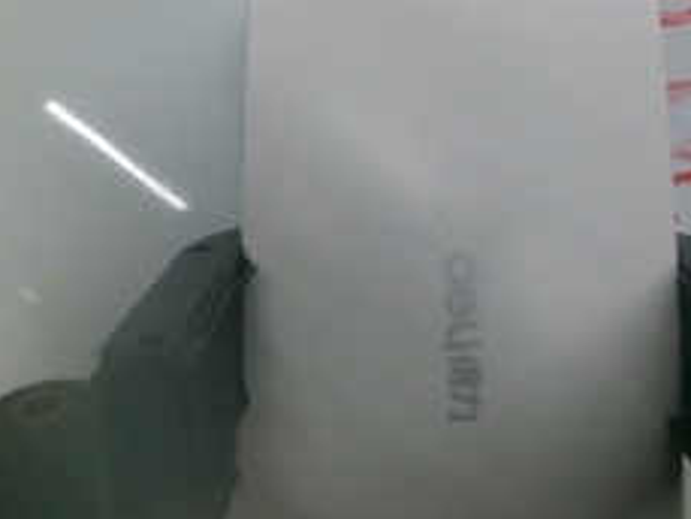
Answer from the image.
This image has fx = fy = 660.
From the camera, how far is pixel (689, 116)?
~4.7 inches
From the camera, how far is pixel (191, 46)?
~4.9 inches
From the camera, how far is pixel (592, 236)?
~3.3 inches
From the camera, how far is pixel (197, 381)?
~2.9 inches
